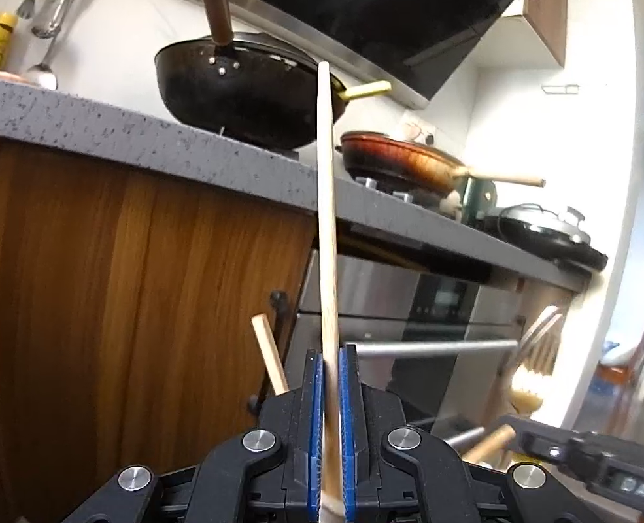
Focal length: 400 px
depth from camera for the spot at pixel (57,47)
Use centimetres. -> Approx. 63.5 cm
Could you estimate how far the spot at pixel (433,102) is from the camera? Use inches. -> Approx. 52.5 in
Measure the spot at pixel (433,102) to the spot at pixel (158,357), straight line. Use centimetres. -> Approx. 129.7 cm
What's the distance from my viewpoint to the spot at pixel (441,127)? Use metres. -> Approx. 1.386 m
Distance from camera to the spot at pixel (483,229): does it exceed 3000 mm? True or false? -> False
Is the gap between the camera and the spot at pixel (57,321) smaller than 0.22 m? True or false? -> False
